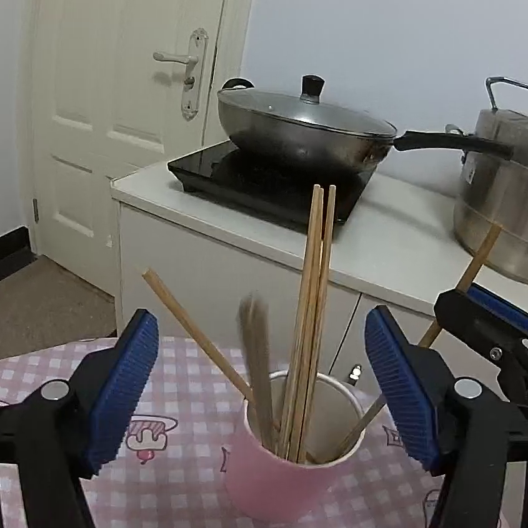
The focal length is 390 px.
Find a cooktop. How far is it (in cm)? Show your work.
Pixel: (209, 170)
Edge pixels: (170, 161), (351, 210)
Size in the image = sqrt((351 - 170)^2 + (210 - 161)^2) = 188 px
True size ≈ 28.4 cm
Distance = focal length * true size / size in the image = 390 * 28.4 / 188 = 58.9 cm
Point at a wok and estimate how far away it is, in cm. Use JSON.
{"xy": [303, 130], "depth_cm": 53.8}
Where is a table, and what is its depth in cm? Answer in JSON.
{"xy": [175, 496], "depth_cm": 23.8}
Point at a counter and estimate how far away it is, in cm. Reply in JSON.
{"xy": [397, 249], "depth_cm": 54.7}
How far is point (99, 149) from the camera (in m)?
1.232
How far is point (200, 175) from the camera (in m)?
0.561
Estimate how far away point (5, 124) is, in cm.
131.2
